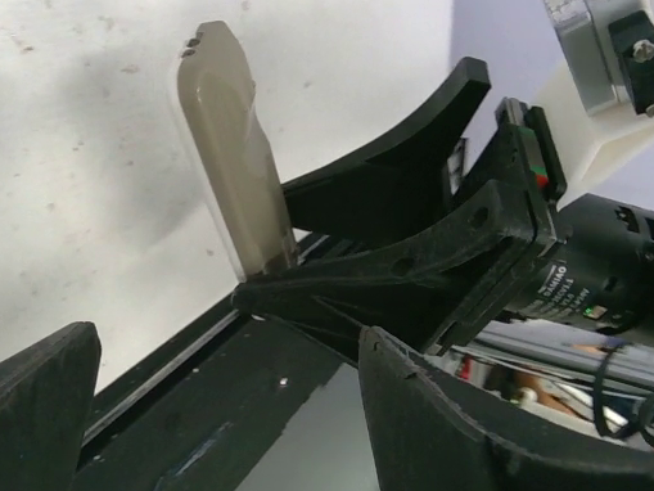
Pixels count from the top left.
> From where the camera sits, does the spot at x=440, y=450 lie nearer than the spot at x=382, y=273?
yep
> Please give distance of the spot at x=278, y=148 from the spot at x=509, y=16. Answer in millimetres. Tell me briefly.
roughly 455 mm
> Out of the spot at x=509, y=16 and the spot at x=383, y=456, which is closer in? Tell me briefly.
Pretty sure it's the spot at x=383, y=456.
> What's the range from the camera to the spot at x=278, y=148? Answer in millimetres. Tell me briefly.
Close to 399 mm.
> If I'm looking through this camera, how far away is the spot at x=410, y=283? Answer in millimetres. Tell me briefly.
205 mm or so.
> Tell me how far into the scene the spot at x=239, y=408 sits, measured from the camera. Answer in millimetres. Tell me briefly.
I'd say 414 mm.
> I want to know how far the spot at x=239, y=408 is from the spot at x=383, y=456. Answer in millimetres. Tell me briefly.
312 mm or so.
